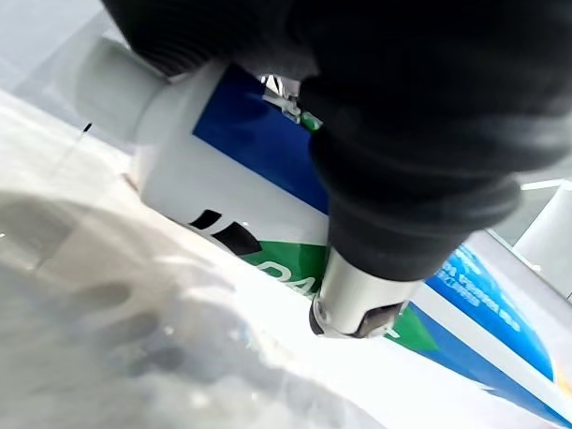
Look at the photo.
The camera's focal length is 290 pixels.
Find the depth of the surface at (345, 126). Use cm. 5.6
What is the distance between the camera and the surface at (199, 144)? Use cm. 7.4
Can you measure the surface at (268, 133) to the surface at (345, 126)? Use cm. 2.7
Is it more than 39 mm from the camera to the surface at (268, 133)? yes
